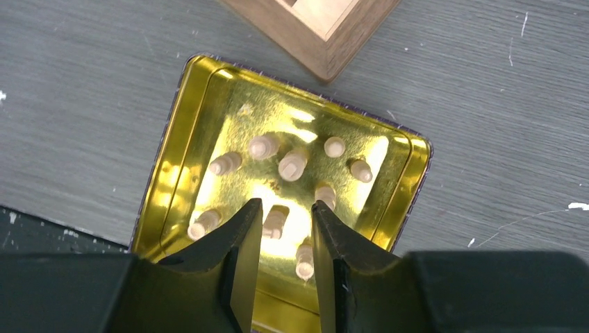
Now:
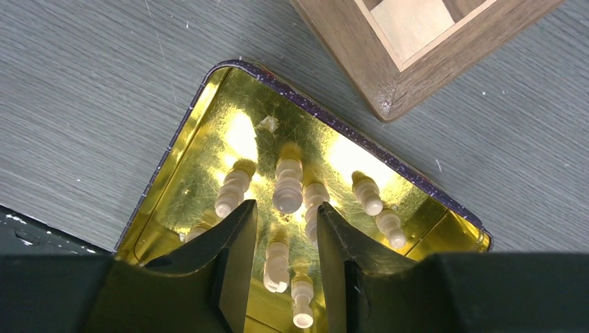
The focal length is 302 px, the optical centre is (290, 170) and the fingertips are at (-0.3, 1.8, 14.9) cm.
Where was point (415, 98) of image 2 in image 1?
[342, 57]
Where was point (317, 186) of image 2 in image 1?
[293, 150]
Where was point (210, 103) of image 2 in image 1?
[200, 107]
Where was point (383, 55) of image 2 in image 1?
[310, 33]
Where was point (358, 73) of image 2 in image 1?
[295, 50]
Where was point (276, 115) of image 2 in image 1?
[250, 102]
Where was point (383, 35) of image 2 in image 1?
[305, 19]
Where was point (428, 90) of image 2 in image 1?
[351, 49]
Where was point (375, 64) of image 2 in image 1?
[306, 41]
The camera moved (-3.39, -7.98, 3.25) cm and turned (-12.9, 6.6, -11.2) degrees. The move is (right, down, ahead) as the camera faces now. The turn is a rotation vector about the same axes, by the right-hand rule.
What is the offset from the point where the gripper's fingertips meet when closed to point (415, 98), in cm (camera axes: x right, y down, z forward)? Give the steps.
Same point in image 1: (342, 57)
Lens distortion: small
With the camera's turn undone = (342, 57) rotated by (12.9, -6.6, 11.2) degrees = (341, -15)
Disparity in y = -15 - 98 = -113 px
Pixels from centre = -15 - 170 = -185 px
Depth = (focal length · move down - pixels from centre · move ahead) / disparity = (302 · (-7.98) - (-185) · 3.25) / (-113) = (-2409.96 - (-601.25)) / (-113) = -1808.71 / (-113) = 16.0 cm
Right of the camera = (x - centre x) · depth / focal length = (415 - 290) · 16.0 / 302 = 6.6 cm
Down from the camera = (y - centre y) · depth / focal length = (98 - 170) · 16.0 / 302 = -3.8 cm
From the fingertips = (right, down, depth) - fingertips = (6.6, -3.8, 16.0) - (-0.3, 1.8, 14.9) = (6.9, -5.6, 1.1) cm
Would closing now pinch that exact spot? no
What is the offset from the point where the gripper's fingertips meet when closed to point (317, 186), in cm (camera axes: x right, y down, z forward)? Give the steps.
Same point in image 1: (293, 150)
Lens distortion: small
With the camera's turn undone = (293, 150) rotated by (12.9, -6.6, 11.2) degrees = (268, 77)
Disparity in y = 77 - 186 = -109 px
Pixels from centre = 77 - 170 = -93 px
Depth = (focal length · move down - pixels from centre · move ahead) / disparity = (302 · (-7.98) - (-93) · 3.25) / (-109) = (-2409.96 - (-302.25)) / (-109) = -2107.71 / (-109) = 19.3 cm
Right of the camera = (x - centre x) · depth / focal length = (317 - 290) · 19.3 / 302 = 1.7 cm
Down from the camera = (y - centre y) · depth / focal length = (186 - 170) · 19.3 / 302 = 1.0 cm
From the fingertips = (right, down, depth) - fingertips = (1.7, 1.0, 19.3) - (-0.3, 1.8, 14.9) = (2.0, -0.8, 4.4) cm
Would closing now pinch that exact spot? no
